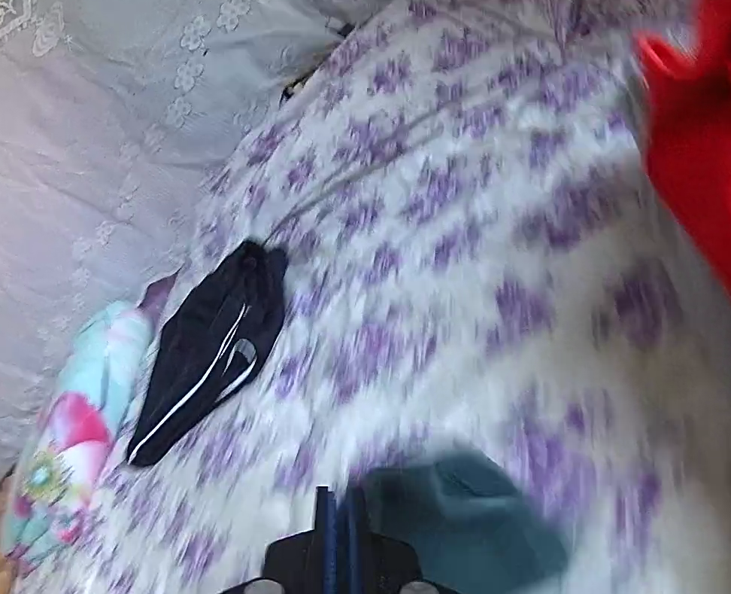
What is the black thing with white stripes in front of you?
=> A folded piece of clothing
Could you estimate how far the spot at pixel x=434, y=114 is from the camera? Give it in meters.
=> 0.45 m
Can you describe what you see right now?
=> I see a bed with a purple floral sheet, with a black garment with white lines, a teal cloth, a colourful rolled fabric and something red lying around, and my gripper at the bottom.
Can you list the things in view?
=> Floral sheet, black garment, teal cloth, colourful fabric, red item, pale lacy fabric, gripper
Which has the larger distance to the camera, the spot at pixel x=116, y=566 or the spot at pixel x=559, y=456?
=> the spot at pixel x=116, y=566
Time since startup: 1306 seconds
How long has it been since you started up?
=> It has been 1306 seconds since I started up.
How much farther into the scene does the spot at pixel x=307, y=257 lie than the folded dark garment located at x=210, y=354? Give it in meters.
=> 0.06 m
